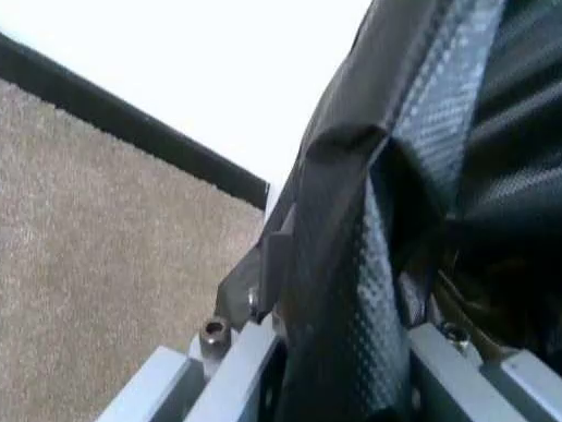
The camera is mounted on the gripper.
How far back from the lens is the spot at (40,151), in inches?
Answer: 16.8 inches
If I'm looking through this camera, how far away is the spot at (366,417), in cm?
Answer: 6.9 centimeters
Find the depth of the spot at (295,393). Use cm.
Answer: 7.4 centimeters
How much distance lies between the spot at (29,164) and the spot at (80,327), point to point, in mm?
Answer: 159 millimeters
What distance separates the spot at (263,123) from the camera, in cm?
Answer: 55.0 centimeters
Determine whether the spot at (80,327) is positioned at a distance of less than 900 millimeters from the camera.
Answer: yes
